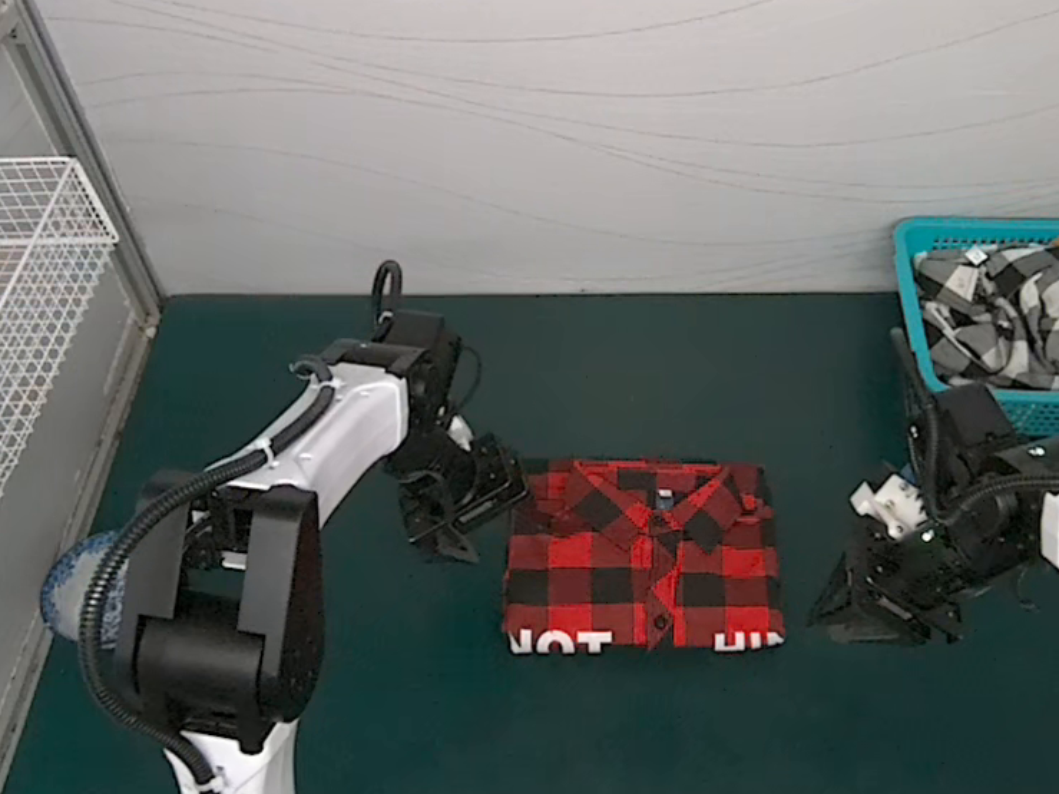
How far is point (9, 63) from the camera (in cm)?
100.2
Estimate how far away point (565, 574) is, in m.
0.97
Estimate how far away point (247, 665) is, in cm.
54.0
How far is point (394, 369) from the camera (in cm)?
73.2
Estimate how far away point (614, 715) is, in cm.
92.7
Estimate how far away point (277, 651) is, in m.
0.54
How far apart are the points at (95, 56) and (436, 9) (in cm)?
34.4
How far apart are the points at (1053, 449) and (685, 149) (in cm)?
58.6
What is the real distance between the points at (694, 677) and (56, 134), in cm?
83.1
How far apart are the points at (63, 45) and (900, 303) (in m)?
0.88
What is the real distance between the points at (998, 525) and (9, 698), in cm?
88.5
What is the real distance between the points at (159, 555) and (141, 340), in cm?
79.2
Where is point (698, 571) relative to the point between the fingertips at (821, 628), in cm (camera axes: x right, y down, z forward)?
-9.2, -2.8, 10.6
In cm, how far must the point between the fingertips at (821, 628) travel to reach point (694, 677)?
14.7
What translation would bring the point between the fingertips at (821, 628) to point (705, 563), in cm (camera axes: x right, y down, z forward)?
-8.3, -3.2, 12.3
